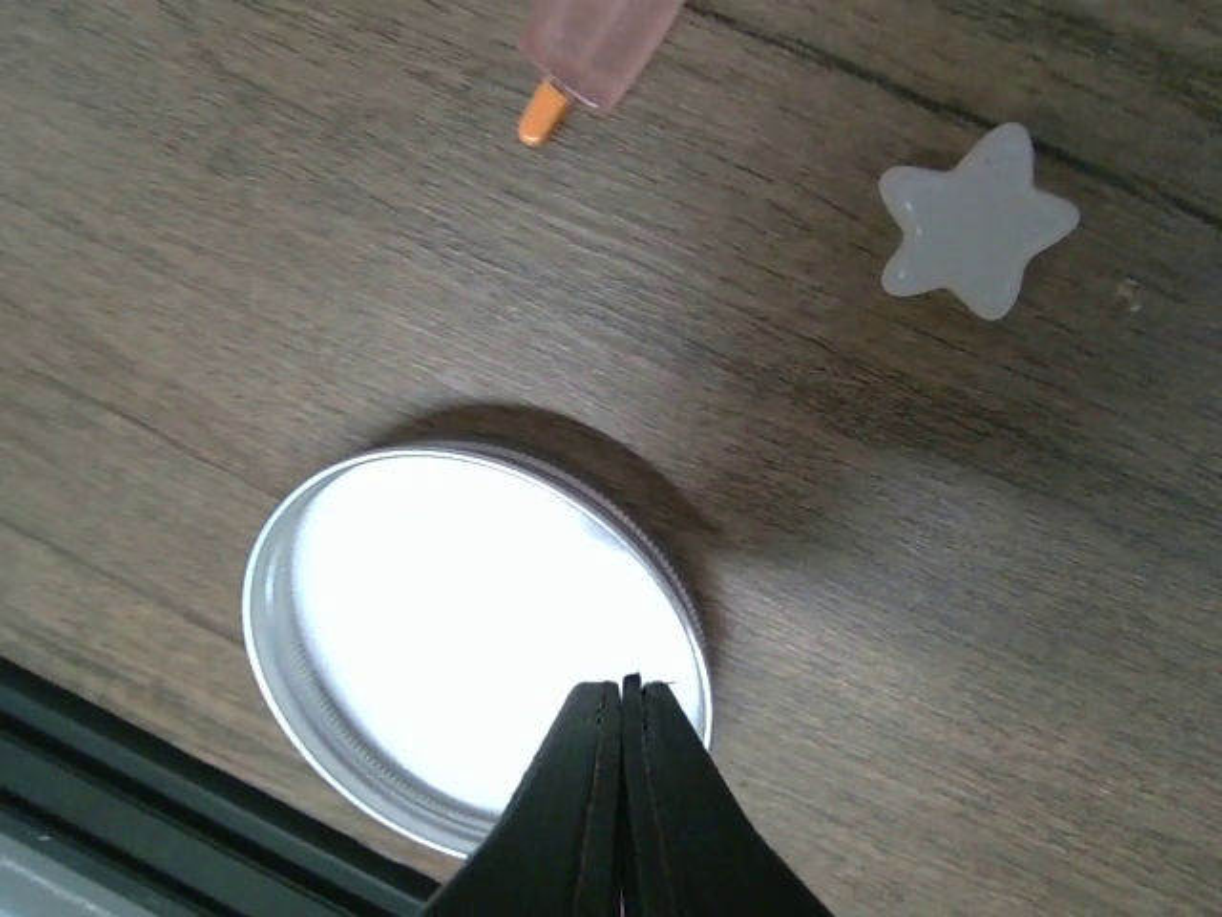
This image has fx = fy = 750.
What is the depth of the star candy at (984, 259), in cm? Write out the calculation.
Actual size ~ 1.8 cm
Opposite edges: (950, 171), (1005, 311)
Apparent size = sqrt((1005 - 950)**2 + (311 - 171)**2) = 150 px
Depth = focal length * actual size / apparent size = 750 * 1.8 / 150 = 9.0 cm
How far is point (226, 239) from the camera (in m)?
0.120
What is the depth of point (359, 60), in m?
0.104
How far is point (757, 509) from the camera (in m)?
0.114
